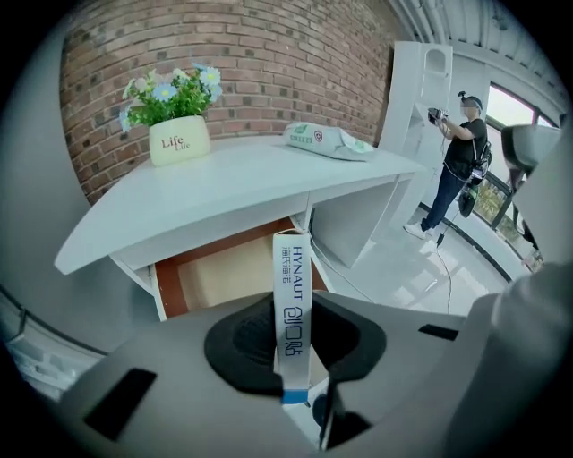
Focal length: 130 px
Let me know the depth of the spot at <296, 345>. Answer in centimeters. Around 8.2 centimeters.
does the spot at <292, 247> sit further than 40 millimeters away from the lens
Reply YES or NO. YES.
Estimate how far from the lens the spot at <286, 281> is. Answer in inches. Around 3.2 inches.
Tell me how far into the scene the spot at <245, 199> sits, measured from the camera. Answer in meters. Around 0.108 meters.
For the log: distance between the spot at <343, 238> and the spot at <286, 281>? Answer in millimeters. Around 854 millimeters.
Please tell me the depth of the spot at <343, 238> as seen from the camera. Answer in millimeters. Around 851 millimeters.
